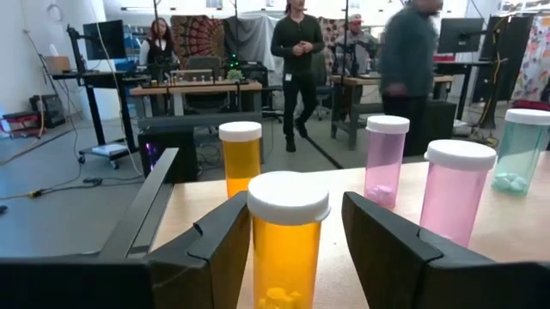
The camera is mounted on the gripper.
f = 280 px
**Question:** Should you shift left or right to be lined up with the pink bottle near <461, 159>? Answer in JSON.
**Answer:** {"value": "right"}

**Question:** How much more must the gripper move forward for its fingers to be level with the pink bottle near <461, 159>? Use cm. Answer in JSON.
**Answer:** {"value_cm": 1.6}

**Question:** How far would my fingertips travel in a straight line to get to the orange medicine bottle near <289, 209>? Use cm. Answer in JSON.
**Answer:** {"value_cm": 2.9}

